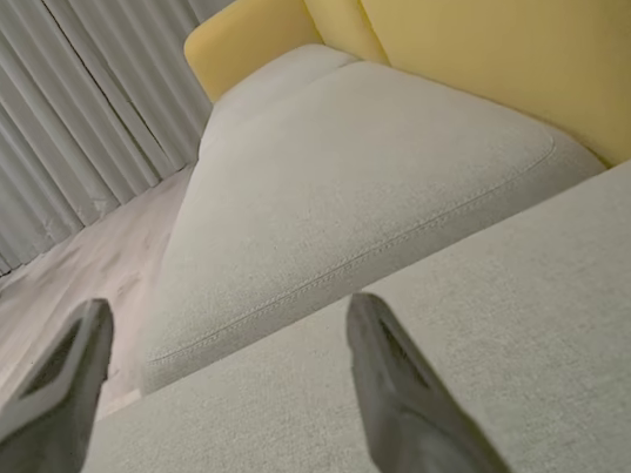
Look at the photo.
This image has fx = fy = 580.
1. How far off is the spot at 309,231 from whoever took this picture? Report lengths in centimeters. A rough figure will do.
Roughly 67 cm from the viewpoint.
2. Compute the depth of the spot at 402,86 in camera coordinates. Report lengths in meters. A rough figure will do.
Depth: 1.06 m.
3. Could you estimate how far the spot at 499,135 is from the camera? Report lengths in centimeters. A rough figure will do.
Roughly 68 cm from the viewpoint.
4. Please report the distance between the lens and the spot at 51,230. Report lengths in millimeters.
It's about 3832 mm away.
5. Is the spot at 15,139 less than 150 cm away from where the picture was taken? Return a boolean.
False
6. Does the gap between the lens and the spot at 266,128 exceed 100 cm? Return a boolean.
True
